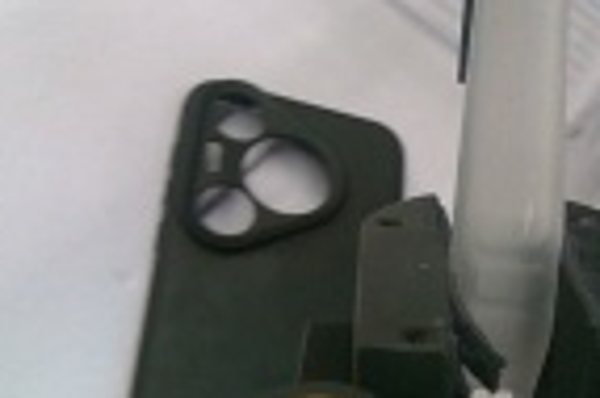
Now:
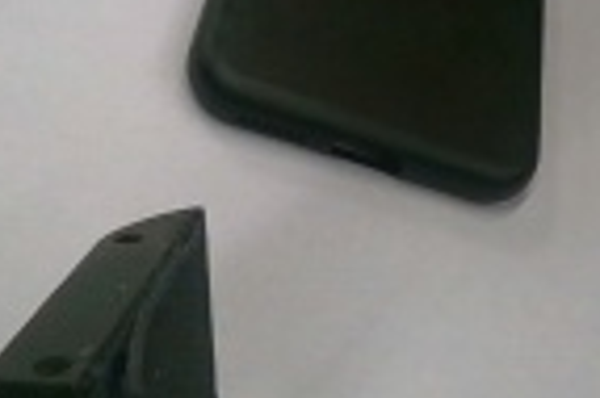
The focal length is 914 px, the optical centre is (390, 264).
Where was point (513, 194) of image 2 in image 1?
out of view
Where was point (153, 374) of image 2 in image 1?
on the gripper
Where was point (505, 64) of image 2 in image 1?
out of view
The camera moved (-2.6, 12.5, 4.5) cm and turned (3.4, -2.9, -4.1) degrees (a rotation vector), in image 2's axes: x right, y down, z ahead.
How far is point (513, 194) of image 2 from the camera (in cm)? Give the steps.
In image 1: out of view, so can't triangulate
Estimated depth ≈ 20.6 cm
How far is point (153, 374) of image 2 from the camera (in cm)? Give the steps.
In image 1: it moves with the camera, so can't triangulate
Estimated depth ≈ 8.4 cm
